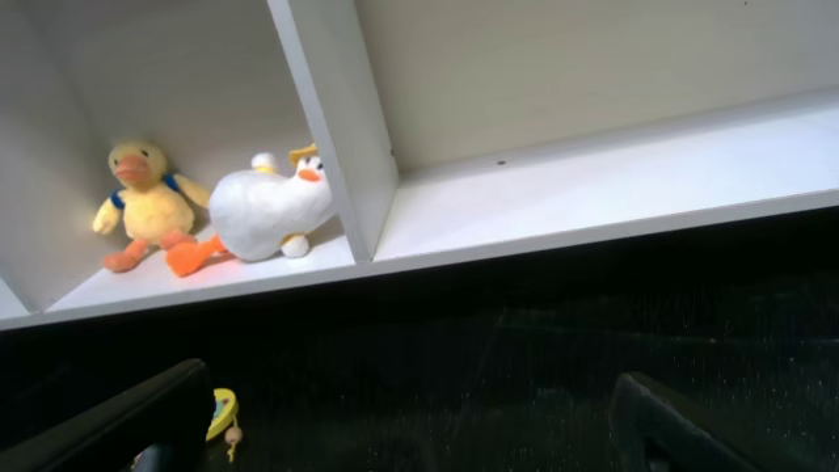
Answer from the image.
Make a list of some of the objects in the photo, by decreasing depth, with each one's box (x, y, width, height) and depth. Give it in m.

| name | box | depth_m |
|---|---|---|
| yellow plush duck | [92, 142, 118, 131] | 0.431 |
| white plush duck | [166, 144, 168, 133] | 0.341 |

